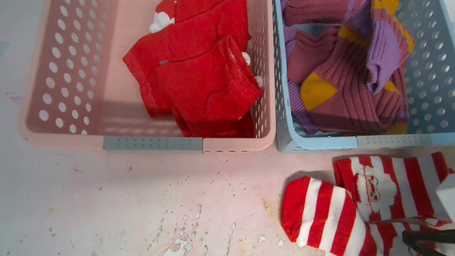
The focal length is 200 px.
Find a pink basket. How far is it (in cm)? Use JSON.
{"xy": [84, 108], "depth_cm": 21.8}
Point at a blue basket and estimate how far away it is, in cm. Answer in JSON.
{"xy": [444, 115], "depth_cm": 23.5}
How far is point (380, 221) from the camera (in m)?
0.255
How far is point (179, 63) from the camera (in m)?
0.217
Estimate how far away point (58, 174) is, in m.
0.228
